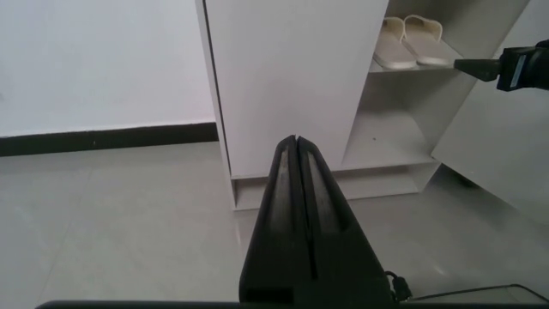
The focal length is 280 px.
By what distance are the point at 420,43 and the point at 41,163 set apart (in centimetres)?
89.0

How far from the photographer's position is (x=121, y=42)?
554 mm

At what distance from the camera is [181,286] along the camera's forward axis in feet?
1.728

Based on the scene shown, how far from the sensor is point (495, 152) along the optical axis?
1.555 feet

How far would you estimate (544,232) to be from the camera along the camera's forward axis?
61.7cm

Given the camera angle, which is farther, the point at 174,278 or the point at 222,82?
the point at 174,278

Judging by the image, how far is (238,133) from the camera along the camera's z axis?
0.447m

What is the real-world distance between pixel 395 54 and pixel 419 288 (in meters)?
0.438

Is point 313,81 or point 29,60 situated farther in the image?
point 29,60

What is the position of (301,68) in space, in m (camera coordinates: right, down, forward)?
(0.039, -0.120, 0.380)

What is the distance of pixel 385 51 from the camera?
47.6cm

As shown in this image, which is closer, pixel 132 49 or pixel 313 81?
pixel 313 81

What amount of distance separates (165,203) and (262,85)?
392 mm

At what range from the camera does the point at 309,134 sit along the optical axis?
1.556 ft

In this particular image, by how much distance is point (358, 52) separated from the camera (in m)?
0.376

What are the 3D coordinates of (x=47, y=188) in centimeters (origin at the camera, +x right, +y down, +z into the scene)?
(-52.8, 7.4, 65.4)

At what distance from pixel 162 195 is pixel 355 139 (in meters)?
0.453

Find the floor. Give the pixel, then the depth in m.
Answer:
[102, 224], 0.604 m
